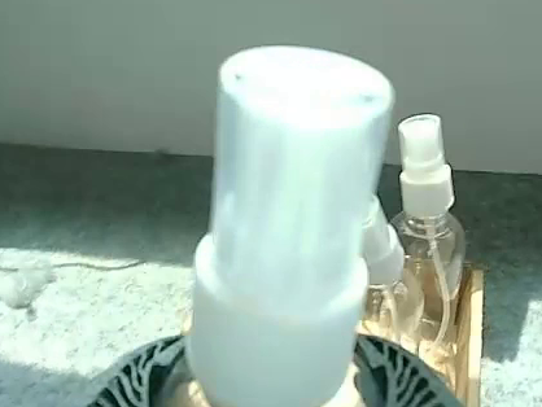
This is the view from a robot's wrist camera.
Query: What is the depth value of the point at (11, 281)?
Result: about 420 mm
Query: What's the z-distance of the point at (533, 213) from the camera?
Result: about 409 mm
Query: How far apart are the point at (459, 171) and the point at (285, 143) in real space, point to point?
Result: about 410 mm
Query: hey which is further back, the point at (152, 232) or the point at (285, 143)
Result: the point at (152, 232)
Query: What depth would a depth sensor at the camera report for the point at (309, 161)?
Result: about 73 mm
